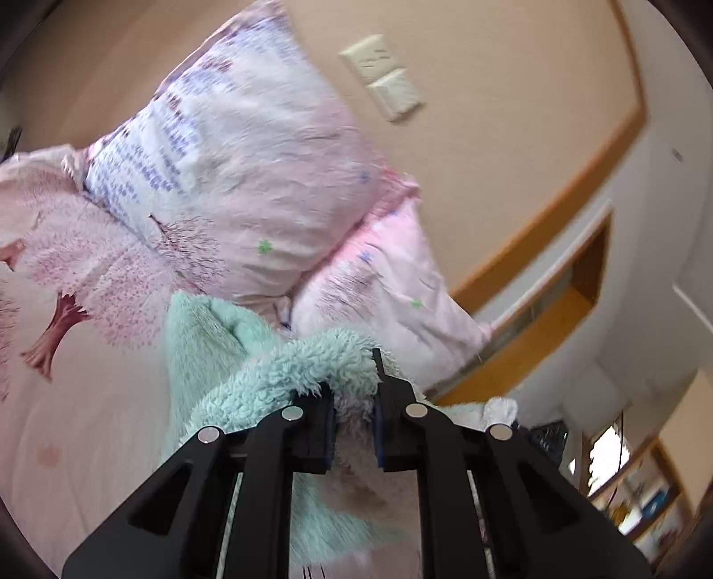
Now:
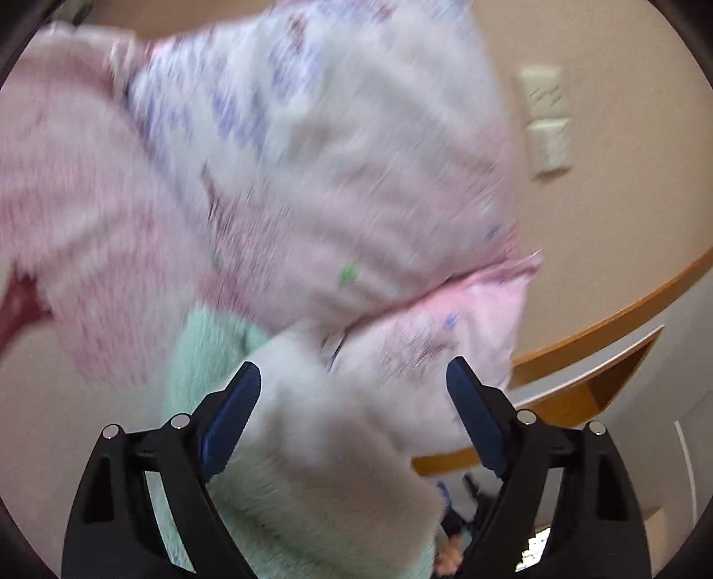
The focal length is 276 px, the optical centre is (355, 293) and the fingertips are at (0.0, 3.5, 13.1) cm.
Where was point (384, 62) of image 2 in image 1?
[234, 100]
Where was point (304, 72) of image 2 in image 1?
[188, 129]
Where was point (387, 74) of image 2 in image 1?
[239, 107]
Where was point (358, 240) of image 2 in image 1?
[261, 222]
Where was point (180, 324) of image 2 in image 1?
[165, 309]
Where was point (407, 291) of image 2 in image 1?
[319, 244]
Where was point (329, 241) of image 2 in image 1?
[243, 229]
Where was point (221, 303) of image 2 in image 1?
[189, 291]
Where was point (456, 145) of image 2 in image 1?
[303, 132]
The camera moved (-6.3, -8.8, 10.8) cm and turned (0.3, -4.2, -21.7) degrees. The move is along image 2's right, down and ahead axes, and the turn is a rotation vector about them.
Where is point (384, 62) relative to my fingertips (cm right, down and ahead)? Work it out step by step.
Match in image 1: (234, 100)
Lens distortion: too large to triangulate
Depth by eye ≈ 18.8 cm
Right of the camera ≈ 2.7 cm
Down from the camera ≈ -21.4 cm
From the fingertips = (right, down, depth) - fingertips = (2.7, -21.4, 18.8) - (0.0, 3.5, 13.1) = (2.7, -24.9, 5.7) cm
Between the fingers? no
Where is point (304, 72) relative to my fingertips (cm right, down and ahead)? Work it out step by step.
Match in image 1: (188, 129)
Lens distortion: too large to triangulate
Depth by eye ≈ 17.7 cm
Right of the camera ≈ -4.3 cm
Down from the camera ≈ -18.8 cm
From the fingertips = (right, down, depth) - fingertips = (-4.3, -18.8, 17.7) - (0.0, 3.5, 13.1) = (-4.3, -22.3, 4.6) cm
Between the fingers? no
